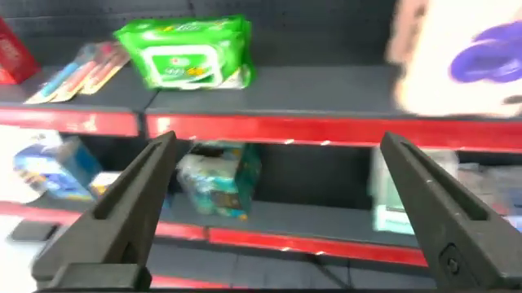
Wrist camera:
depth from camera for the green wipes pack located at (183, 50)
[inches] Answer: 15.6
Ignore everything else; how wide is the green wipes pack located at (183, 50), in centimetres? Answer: 10.8
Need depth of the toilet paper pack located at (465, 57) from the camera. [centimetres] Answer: 29.7
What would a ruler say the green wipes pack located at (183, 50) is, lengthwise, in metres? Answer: 0.185
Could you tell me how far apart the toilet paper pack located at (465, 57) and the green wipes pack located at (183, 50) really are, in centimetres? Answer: 35.9
